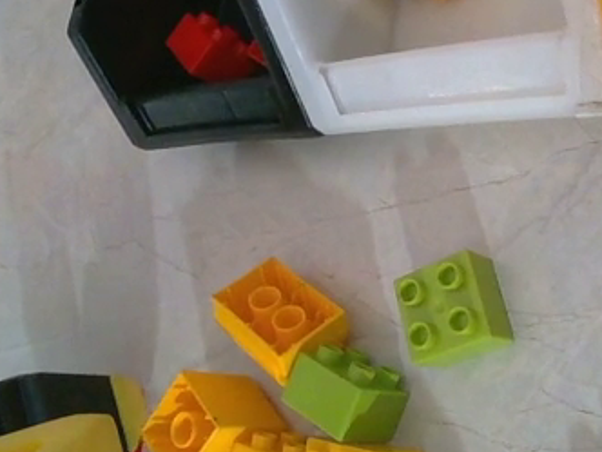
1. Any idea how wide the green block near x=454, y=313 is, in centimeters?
3.5 centimeters.
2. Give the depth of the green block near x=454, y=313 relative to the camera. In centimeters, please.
23.7 centimeters.
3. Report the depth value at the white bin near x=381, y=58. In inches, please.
10.0 inches.
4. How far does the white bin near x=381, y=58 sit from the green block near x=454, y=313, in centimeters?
9.2 centimeters.
